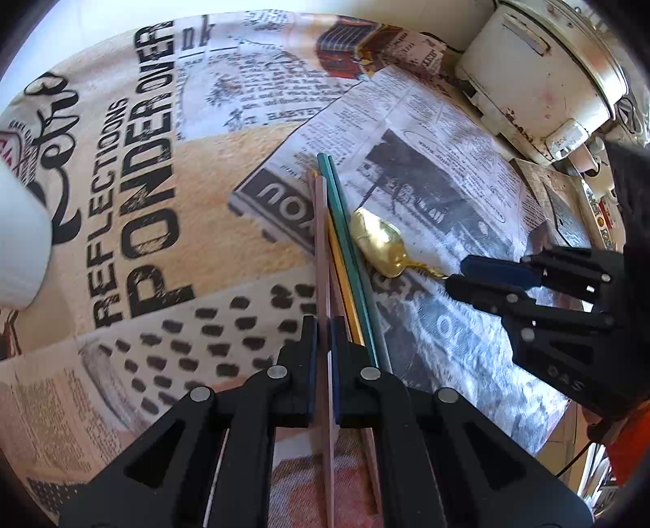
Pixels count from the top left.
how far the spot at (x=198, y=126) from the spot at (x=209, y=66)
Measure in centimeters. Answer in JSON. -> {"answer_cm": 10.4}
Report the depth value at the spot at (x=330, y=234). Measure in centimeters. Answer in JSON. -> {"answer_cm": 14.3}
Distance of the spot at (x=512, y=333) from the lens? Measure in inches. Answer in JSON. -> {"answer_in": 3.5}
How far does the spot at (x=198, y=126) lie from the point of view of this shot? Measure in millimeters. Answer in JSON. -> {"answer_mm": 149}
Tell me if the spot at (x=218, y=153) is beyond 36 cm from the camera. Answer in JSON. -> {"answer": false}
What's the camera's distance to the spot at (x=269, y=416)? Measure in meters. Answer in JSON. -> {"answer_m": 0.061}
